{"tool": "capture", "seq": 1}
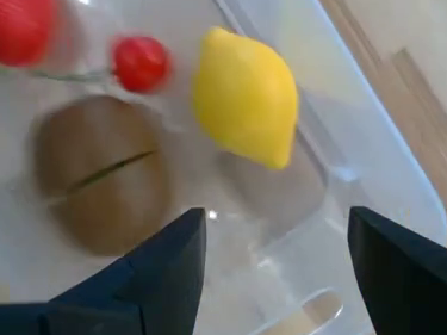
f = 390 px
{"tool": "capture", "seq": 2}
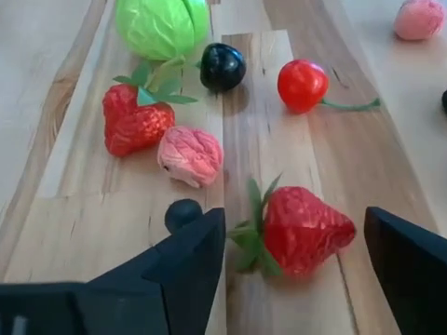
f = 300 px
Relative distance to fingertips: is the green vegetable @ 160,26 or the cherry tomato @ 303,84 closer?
The cherry tomato.

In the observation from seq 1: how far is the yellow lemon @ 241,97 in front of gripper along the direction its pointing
0.052m.

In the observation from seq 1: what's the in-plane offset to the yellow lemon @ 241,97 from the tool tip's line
Left: 0.012m / up: 0.024m.

